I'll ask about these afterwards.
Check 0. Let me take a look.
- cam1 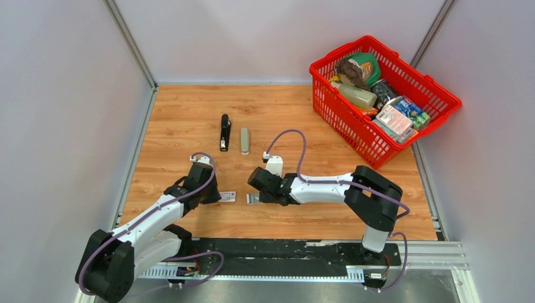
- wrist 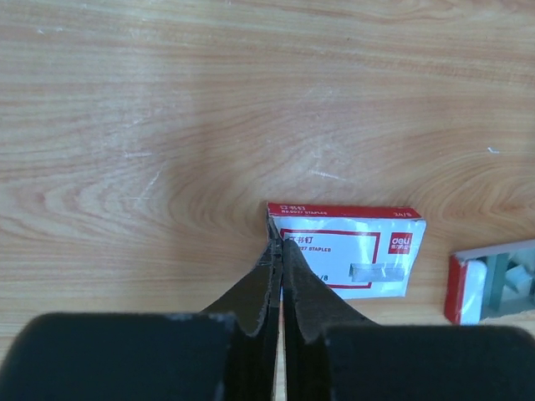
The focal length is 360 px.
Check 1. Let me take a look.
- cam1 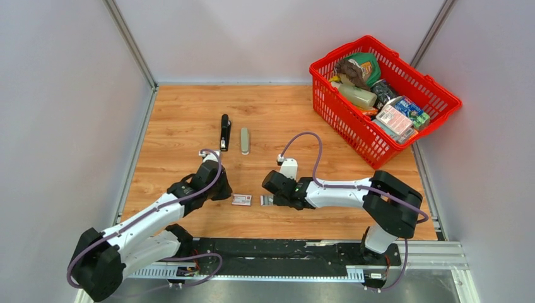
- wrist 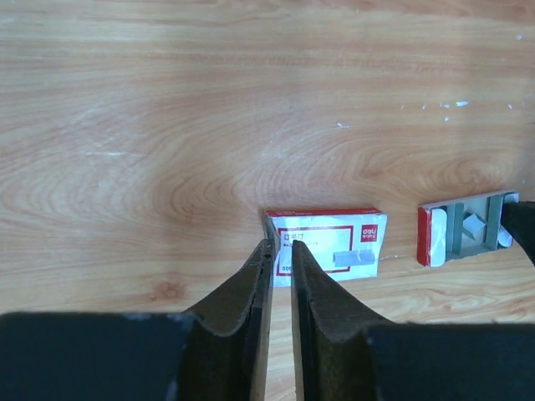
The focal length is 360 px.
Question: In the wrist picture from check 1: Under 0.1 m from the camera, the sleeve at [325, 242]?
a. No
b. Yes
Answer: a

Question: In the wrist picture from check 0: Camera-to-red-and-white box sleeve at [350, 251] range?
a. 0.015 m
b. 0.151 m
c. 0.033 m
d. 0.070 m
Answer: b

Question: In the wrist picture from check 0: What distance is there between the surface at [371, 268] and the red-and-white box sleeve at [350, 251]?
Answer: 0.013 m

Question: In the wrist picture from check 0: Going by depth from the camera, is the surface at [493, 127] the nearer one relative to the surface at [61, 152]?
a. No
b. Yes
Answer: a

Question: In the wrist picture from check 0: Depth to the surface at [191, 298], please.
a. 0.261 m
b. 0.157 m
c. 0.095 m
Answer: b

